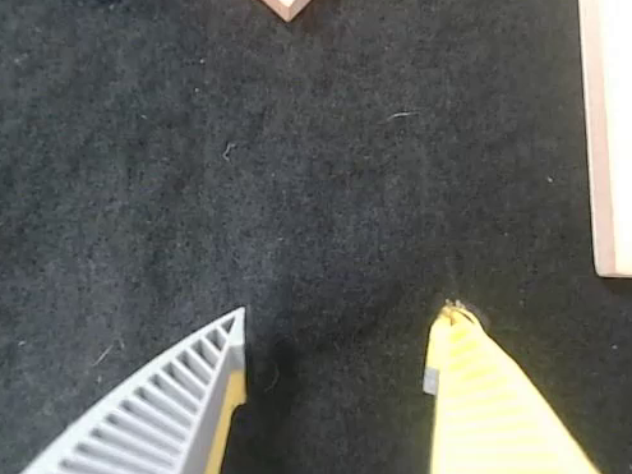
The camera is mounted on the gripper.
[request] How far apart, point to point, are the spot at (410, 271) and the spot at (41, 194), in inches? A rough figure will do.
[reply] approximately 4 inches
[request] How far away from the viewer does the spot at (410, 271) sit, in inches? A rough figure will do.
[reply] approximately 5 inches
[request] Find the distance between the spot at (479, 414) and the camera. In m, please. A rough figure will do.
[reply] approximately 0.10 metres
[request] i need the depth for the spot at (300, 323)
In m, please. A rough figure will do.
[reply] approximately 0.13 metres
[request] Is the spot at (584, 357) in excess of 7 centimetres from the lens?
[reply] yes
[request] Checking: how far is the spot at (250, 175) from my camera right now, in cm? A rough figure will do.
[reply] approximately 14 centimetres
